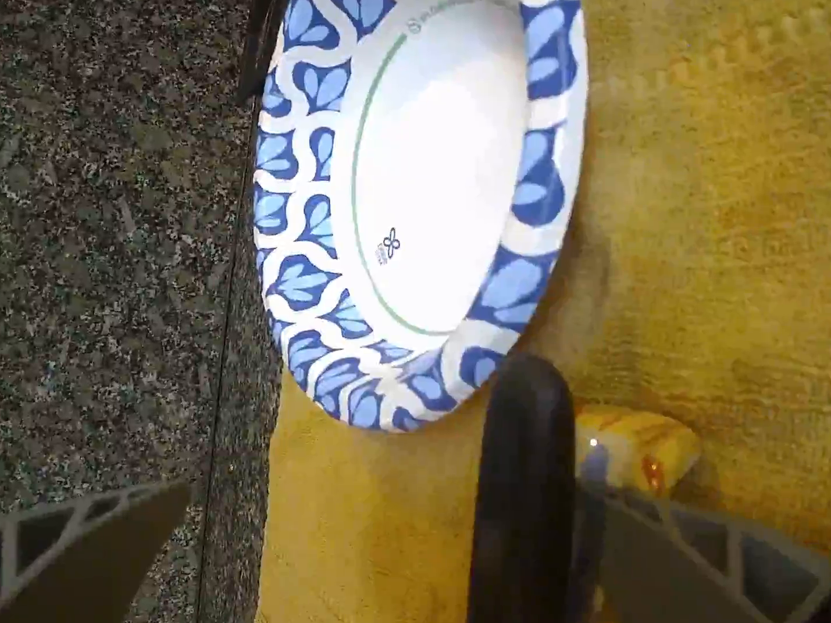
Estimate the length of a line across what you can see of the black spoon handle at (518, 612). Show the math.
Real size ≈ 1.9 cm
Opposite edges: (467, 609), (564, 616)
Size in pixels = √((564 − 467)² + (616 − 609)²) = 97 px
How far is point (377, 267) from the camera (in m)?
0.24
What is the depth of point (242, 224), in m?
0.54
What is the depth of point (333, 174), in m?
0.26
